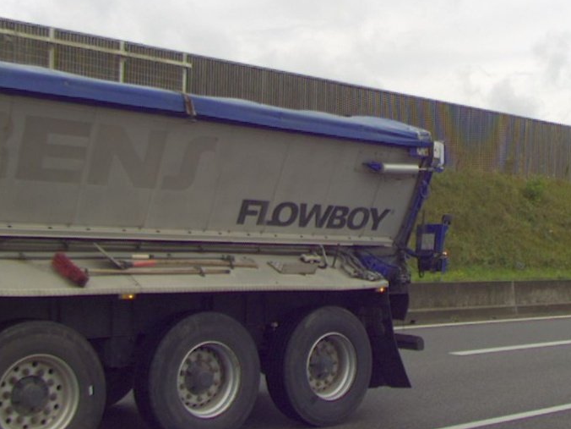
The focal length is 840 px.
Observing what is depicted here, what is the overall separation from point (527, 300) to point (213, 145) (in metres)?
16.6

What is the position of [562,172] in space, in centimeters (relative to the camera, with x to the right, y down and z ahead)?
(1264, -186, 3771)

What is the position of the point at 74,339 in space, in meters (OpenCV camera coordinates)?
(-1.49, 0.86, 6.00)

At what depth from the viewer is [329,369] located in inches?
293

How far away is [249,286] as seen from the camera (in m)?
6.87

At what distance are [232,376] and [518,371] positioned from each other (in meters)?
5.21

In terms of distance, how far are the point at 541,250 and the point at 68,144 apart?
23.8 meters

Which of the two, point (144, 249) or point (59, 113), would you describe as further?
point (144, 249)

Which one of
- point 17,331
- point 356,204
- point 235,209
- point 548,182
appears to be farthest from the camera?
point 548,182

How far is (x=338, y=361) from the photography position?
293 inches

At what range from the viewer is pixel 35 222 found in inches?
250

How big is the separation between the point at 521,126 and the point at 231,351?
31.2 metres

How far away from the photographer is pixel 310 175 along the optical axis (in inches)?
302

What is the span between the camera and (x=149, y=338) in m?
6.36

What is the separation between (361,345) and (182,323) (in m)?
1.81

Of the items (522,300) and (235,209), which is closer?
(235,209)

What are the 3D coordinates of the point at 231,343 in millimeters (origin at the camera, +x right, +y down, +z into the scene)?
(-430, 1003, 6795)

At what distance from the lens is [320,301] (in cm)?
804

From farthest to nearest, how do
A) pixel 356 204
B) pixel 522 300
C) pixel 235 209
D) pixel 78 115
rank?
pixel 522 300
pixel 356 204
pixel 235 209
pixel 78 115

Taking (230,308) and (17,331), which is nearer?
(17,331)

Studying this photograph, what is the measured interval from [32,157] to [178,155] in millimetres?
1165

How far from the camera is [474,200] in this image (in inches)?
1170

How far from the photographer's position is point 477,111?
112 ft
